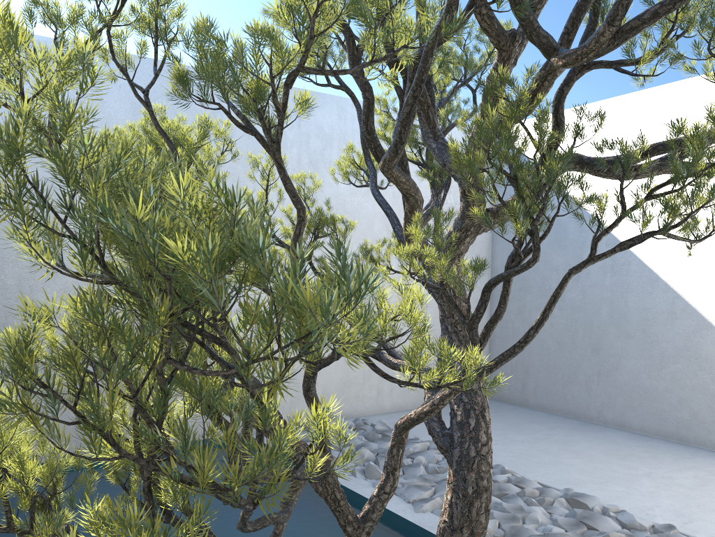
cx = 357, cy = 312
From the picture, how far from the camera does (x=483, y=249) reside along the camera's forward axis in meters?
6.24

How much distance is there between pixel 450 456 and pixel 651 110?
3976mm

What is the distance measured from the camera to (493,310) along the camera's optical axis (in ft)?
20.7

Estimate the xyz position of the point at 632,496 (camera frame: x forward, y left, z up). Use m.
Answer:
(3.59, -1.60, -1.06)

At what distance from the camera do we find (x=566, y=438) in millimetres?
4856

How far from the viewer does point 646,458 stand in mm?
4336

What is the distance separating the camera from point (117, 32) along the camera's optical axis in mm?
1495

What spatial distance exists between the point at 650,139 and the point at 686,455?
243 cm

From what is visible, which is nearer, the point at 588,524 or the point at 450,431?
the point at 450,431

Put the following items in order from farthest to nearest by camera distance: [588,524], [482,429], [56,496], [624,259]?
[624,259], [588,524], [482,429], [56,496]

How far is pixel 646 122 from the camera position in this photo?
16.1 feet

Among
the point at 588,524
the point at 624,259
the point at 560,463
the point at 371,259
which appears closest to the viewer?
the point at 371,259

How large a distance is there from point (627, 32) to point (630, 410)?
14.4 feet

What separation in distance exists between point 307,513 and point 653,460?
250cm

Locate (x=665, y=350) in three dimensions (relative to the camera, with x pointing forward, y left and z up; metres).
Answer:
(4.82, -2.40, -0.29)

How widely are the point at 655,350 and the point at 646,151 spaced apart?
3659mm

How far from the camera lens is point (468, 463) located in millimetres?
2083

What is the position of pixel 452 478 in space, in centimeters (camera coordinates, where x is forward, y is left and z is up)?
(211, -33, -56)

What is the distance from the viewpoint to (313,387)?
134 cm

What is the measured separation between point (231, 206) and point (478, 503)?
176 cm

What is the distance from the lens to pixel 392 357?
2.40 meters

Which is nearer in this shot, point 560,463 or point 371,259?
point 371,259

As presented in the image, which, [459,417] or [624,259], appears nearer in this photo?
[459,417]
